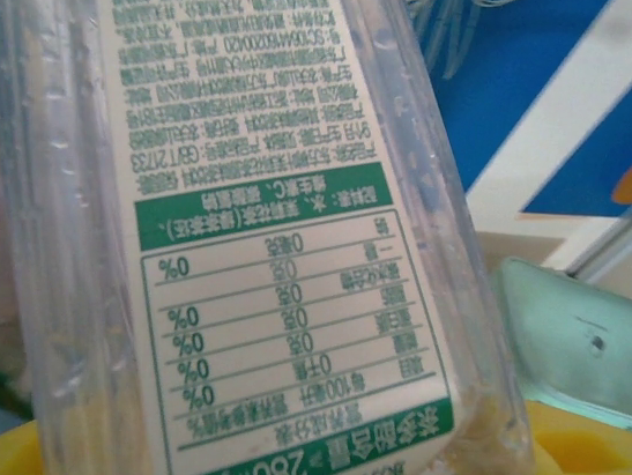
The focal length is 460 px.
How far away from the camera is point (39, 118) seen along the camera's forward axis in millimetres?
59

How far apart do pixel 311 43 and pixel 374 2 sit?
0.013 meters

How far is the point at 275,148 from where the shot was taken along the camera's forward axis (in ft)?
0.209

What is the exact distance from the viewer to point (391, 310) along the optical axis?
0.061 metres

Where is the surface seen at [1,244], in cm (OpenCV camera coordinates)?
(-18.9, 0.4, 26.7)

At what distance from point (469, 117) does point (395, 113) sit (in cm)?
48.1

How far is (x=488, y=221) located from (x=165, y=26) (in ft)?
2.215

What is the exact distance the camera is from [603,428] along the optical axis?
70 millimetres

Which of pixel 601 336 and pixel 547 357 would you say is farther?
pixel 601 336

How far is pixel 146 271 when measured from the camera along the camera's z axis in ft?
0.186

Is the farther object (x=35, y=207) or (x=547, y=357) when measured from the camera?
(x=547, y=357)

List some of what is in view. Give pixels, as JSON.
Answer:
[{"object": "clear bottle", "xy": [275, 254]}]

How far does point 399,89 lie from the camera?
69mm

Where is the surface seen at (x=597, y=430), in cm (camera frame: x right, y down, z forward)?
(4.3, 3.0, 6.9)

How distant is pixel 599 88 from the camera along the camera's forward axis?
534 millimetres

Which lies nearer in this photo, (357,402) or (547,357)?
(357,402)

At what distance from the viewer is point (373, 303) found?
6.1 centimetres

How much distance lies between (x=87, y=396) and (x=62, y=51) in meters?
0.046
